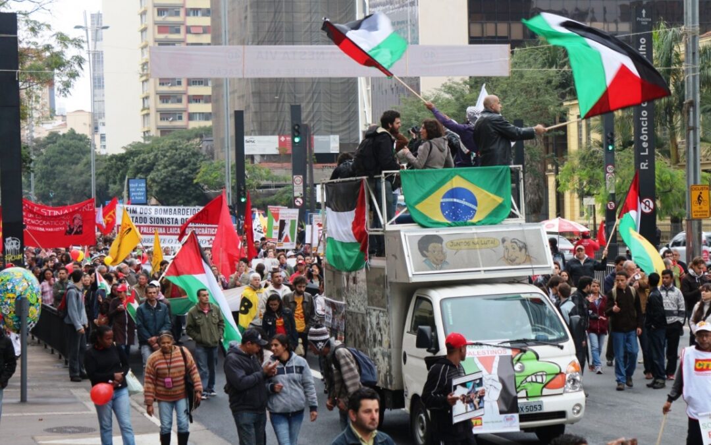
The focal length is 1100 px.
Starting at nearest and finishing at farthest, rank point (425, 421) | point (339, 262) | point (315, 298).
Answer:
point (425, 421) < point (339, 262) < point (315, 298)

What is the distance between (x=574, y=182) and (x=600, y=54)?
45.6 meters

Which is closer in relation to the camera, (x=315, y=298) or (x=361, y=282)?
(x=361, y=282)

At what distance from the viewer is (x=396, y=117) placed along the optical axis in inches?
525

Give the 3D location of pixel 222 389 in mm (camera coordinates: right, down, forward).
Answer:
(-2076, 2603, 17078)

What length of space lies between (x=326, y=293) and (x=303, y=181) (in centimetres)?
2390

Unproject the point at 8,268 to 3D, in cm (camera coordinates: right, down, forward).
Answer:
(-549, 73, 1738)

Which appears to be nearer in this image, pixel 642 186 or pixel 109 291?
pixel 109 291

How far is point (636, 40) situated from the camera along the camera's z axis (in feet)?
87.6

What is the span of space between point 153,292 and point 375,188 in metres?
4.03

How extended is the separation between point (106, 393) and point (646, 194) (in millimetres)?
19563

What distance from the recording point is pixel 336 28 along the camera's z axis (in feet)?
52.9

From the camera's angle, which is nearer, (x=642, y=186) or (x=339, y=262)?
(x=339, y=262)

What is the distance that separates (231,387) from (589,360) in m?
9.81

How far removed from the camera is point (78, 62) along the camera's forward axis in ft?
119

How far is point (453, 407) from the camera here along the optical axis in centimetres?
891

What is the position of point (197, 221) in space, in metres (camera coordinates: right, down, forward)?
(-3.18, -0.01, 22.06)

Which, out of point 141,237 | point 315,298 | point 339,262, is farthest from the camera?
point 141,237

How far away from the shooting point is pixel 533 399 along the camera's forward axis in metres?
11.4

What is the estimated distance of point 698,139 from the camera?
24.8 m

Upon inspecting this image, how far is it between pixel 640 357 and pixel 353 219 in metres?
8.18

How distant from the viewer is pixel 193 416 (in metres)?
15.0

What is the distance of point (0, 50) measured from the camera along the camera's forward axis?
18.1 metres
